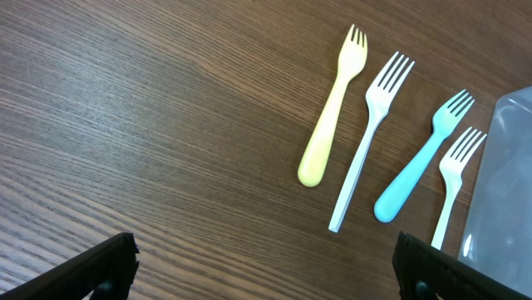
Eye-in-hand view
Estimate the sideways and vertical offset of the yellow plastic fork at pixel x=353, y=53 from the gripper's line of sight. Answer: 80 mm to the right, 43 mm up
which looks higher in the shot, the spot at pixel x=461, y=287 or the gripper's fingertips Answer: the gripper's fingertips
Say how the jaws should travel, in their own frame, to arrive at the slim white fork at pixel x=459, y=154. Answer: 195 mm to the right, 50 mm down, 171 mm forward
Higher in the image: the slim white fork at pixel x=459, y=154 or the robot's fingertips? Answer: the slim white fork at pixel x=459, y=154
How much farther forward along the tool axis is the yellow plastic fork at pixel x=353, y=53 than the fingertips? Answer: about 190 mm
